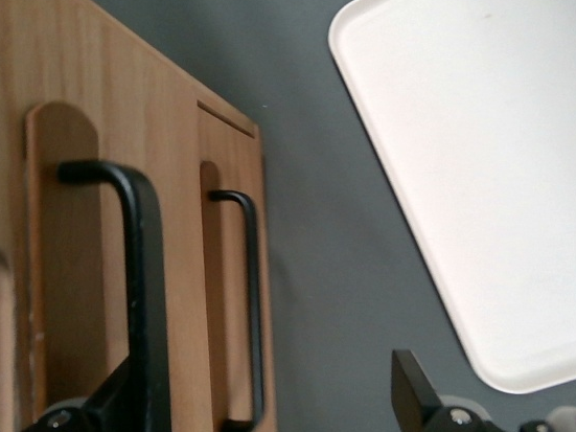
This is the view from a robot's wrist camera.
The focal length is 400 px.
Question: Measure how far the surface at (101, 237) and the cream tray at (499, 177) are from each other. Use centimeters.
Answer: 32.3

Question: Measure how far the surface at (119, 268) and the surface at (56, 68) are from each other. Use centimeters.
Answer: 8.4

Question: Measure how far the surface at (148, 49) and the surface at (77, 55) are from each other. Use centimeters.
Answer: 5.8

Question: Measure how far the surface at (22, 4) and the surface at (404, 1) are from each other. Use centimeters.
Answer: 33.0

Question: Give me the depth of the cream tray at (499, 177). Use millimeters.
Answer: 350

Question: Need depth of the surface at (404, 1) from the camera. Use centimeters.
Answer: 37.3

